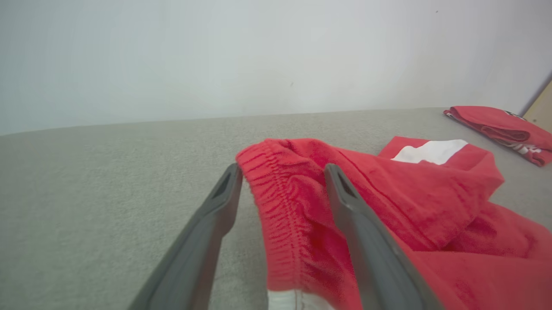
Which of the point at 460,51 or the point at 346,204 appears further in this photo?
the point at 460,51

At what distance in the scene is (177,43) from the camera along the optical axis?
403mm

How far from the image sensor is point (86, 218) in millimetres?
167

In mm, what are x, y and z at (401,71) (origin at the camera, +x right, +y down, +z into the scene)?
(372, -273, 607)

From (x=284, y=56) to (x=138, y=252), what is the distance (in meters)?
0.47

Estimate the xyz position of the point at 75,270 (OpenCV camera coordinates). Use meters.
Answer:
(-0.139, 0.074, 0.136)

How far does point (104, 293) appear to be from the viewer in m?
0.13

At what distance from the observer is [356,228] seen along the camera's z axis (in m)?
0.07

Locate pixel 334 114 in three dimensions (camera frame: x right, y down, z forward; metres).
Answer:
(0.110, -0.093, 0.389)

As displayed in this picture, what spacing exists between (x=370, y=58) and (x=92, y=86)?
0.65 meters

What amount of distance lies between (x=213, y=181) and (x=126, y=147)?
0.418 feet

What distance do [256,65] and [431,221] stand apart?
453mm

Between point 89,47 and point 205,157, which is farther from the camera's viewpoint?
point 89,47

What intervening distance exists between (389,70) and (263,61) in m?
0.38

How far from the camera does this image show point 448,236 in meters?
0.14

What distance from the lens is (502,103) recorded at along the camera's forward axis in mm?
866

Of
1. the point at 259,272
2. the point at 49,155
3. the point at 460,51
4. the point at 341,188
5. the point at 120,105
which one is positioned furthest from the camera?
the point at 460,51

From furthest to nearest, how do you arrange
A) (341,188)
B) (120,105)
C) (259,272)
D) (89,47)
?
(120,105), (89,47), (259,272), (341,188)

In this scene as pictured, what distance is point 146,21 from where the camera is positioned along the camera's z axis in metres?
0.37

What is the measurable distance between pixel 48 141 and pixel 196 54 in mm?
291

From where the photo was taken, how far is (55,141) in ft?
0.82

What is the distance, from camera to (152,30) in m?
0.38
